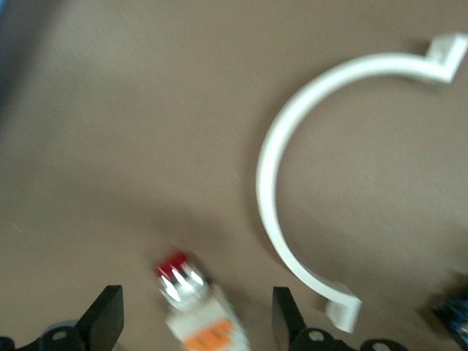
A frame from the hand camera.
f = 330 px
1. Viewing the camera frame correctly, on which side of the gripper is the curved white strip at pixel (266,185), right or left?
right
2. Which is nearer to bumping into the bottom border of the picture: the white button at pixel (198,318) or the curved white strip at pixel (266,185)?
the white button
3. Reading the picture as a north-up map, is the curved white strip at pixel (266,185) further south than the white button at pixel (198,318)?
no
